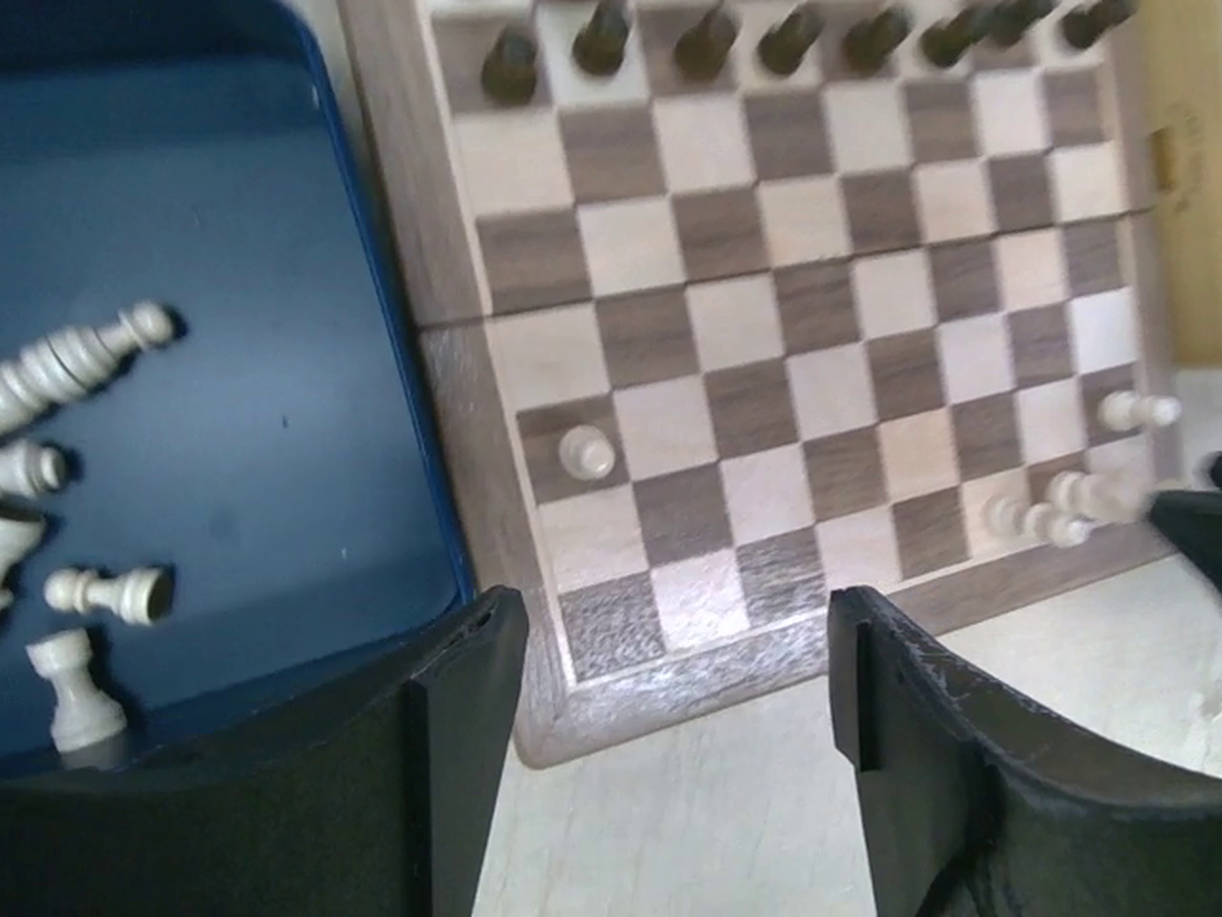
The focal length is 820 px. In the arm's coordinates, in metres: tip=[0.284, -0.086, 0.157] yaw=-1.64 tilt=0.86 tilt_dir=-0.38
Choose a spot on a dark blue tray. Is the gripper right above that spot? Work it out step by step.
Dark blue tray: at (130, 161)
Where the gripper would land: (577, 536)
Error right in the image ~ -0.124 m
Error up in the image ~ 0.110 m
Image right, in the arm's axes = (cos(yaw), sin(yaw)) = (cos(-1.64), sin(-1.64)) = (-0.069, -0.998)
Image up, in the arm's axes = (-sin(yaw), cos(yaw)) = (0.998, -0.069)
Move = error right * image right + error up * image up = -0.124 * (-0.069, -0.998) + 0.110 * (0.998, -0.069) = (0.118, 0.116) m
Target = tip + move = (0.284, -0.086) + (0.118, 0.116) = (0.402, 0.030) m
Length of the move = sqrt(0.118**2 + 0.116**2) = 0.165 m
Lined up (within 0.02 m)? 0.165 >= 0.02, so no
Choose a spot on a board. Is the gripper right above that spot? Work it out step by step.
Board: at (804, 266)
Where the gripper would land: (577, 536)
Error right in the image ~ 0.078 m
Error up in the image ~ 0.090 m
Image right, in the arm's axes = (cos(yaw), sin(yaw)) = (cos(-1.64), sin(-1.64)) = (-0.069, -0.998)
Image up, in the arm's axes = (-sin(yaw), cos(yaw)) = (0.998, -0.069)
Move = error right * image right + error up * image up = 0.078 * (-0.069, -0.998) + 0.090 * (0.998, -0.069) = (0.084, -0.084) m
Target = tip + move = (0.284, -0.086) + (0.084, -0.084) = (0.368, -0.170) m
Length of the move = sqrt(0.084**2 + (-0.084)**2) = 0.119 m
Lined up (within 0.02 m)? 0.119 >= 0.02, so no
